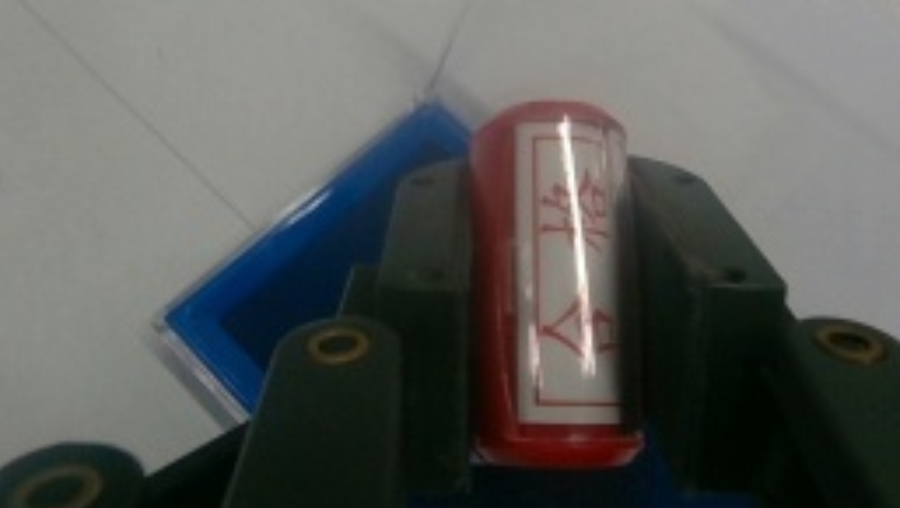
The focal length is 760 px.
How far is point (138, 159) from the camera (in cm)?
19.7
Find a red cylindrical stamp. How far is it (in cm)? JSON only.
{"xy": [548, 159], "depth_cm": 9.3}
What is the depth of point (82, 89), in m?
0.204
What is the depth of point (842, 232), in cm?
20.8
